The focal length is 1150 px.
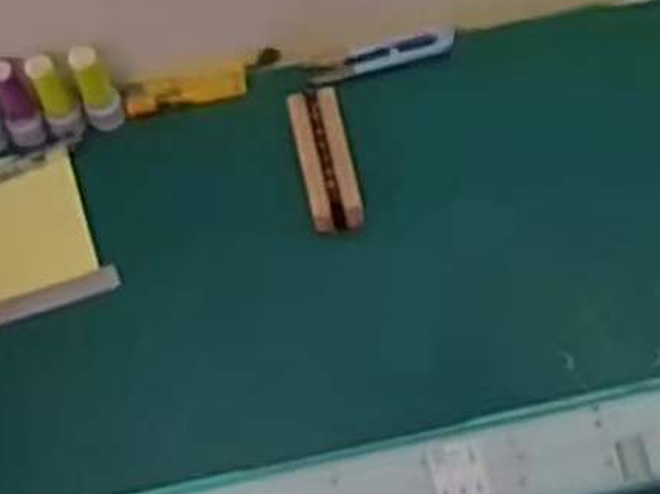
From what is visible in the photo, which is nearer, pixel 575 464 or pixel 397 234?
pixel 575 464

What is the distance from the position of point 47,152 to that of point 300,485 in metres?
0.285

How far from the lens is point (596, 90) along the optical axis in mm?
778

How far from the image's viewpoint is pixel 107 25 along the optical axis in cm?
73.6

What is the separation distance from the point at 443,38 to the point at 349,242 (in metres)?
0.151

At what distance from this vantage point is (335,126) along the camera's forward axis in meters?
0.725

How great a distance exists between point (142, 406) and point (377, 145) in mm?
232

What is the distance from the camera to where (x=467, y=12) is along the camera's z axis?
77.3 cm

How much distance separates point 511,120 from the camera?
789mm

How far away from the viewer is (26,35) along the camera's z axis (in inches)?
28.91

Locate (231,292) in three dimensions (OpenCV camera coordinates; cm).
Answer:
(-6.4, 3.0, 76.2)

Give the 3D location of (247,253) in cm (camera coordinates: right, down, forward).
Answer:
(-5.4, 0.4, 76.3)

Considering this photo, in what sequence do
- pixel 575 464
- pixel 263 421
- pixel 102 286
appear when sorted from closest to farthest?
pixel 575 464 < pixel 102 286 < pixel 263 421

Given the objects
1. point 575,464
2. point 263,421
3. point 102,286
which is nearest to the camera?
point 575,464

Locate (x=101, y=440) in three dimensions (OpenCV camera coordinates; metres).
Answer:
(-0.142, 0.120, 0.728)

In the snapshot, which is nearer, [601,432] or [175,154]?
[601,432]

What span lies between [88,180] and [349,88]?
17.7cm

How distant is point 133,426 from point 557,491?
280mm

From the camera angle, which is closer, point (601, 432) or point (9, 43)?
point (601, 432)

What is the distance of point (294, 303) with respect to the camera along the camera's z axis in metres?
0.782

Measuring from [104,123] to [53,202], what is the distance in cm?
6.7

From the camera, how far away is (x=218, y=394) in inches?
30.21

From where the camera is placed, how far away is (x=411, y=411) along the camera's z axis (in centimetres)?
80.8
